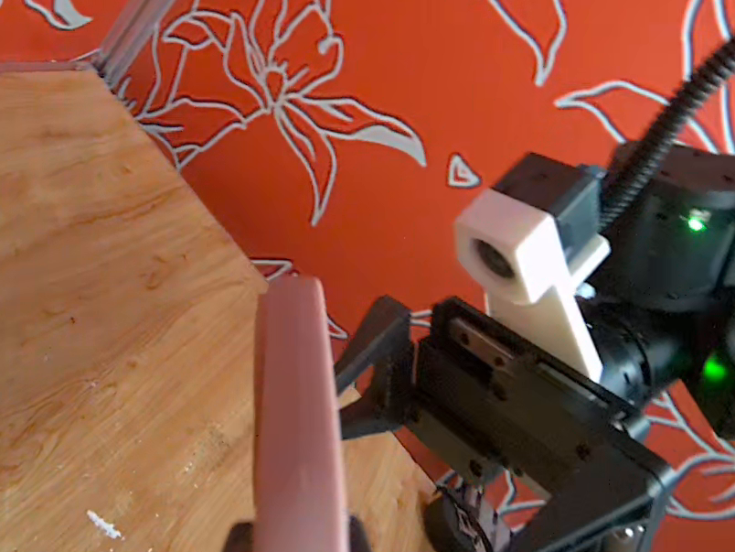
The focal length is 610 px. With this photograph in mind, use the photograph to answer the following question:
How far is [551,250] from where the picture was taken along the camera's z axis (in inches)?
9.83

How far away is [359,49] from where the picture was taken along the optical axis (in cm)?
73.9

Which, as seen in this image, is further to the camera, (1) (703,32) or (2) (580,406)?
(1) (703,32)

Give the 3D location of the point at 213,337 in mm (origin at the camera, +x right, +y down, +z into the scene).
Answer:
(-163, 58, 636)

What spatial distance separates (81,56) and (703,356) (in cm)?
77.0

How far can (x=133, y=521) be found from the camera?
448 mm

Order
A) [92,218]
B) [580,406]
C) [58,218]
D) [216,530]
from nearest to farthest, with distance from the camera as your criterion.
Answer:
[580,406] < [216,530] < [58,218] < [92,218]

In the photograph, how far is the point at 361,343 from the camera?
31.6 cm

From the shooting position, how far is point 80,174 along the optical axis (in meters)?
0.62

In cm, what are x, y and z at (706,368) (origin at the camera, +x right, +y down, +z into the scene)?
(16.2, 3.9, 33.6)

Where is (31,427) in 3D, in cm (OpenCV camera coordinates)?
(-24.2, 10.1, 42.4)

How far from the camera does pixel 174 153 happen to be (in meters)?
0.84

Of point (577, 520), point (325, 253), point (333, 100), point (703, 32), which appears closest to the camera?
point (577, 520)

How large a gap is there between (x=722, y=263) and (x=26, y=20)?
2.260 ft

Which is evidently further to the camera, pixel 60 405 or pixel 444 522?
pixel 444 522

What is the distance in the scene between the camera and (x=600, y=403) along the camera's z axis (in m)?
0.29

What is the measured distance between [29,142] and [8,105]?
0.05 metres

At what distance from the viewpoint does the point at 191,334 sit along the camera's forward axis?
610mm

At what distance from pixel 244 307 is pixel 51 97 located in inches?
12.60

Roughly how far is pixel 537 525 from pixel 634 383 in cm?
8.7

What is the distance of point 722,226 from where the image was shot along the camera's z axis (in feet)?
0.94

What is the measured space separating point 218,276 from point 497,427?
0.45m

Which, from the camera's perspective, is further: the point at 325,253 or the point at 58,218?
the point at 325,253
